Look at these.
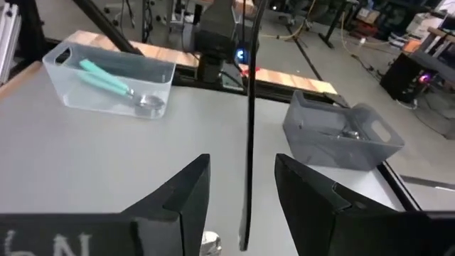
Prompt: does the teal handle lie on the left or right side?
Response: left

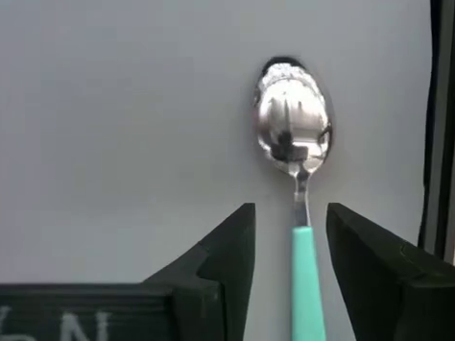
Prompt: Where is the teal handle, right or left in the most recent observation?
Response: right

